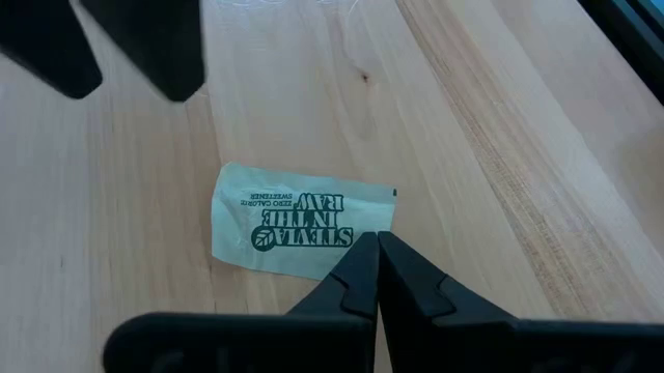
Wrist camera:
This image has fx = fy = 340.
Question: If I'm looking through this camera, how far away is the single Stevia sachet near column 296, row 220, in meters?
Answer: Around 0.113 meters

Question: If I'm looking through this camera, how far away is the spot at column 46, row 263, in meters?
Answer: Around 0.107 meters

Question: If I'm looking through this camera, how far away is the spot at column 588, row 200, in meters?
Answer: Around 0.124 meters

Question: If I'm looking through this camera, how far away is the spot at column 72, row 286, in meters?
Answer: Around 0.105 meters

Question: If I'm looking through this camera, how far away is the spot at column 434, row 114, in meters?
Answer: Around 0.136 meters

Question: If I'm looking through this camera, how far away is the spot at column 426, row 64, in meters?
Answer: Around 0.146 meters

